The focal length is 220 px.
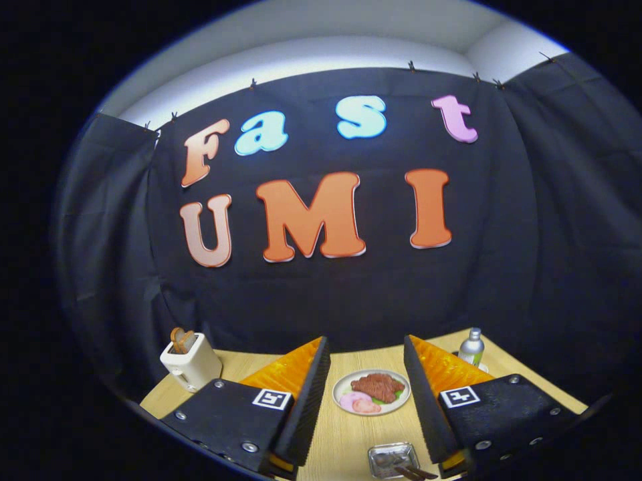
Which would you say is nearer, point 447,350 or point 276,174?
point 447,350

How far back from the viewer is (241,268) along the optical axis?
2.679ft

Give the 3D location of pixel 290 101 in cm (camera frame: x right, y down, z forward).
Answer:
(-16.1, -64.4, 71.4)

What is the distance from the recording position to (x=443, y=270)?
67.1cm

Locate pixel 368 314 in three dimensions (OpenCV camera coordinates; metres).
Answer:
(0.162, 0.307, 0.738)

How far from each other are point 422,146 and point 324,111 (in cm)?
39.3

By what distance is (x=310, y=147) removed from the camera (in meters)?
0.710

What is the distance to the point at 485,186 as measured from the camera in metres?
0.598

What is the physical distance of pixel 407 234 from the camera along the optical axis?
0.680 metres

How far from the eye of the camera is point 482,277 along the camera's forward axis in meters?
0.642

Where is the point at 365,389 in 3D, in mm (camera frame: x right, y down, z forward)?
(91, 444, 434)

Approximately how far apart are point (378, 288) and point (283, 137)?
718 mm

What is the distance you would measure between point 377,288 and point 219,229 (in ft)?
2.167

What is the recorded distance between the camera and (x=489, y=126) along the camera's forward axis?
55.2 cm

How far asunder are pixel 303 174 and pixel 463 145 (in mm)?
590

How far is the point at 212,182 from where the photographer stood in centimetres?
80.1

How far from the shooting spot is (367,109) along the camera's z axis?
65.7 centimetres

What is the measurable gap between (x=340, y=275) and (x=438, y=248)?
355 mm

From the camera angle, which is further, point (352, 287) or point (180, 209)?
point (180, 209)

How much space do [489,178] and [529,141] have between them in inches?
12.16

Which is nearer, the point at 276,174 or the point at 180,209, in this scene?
the point at 276,174
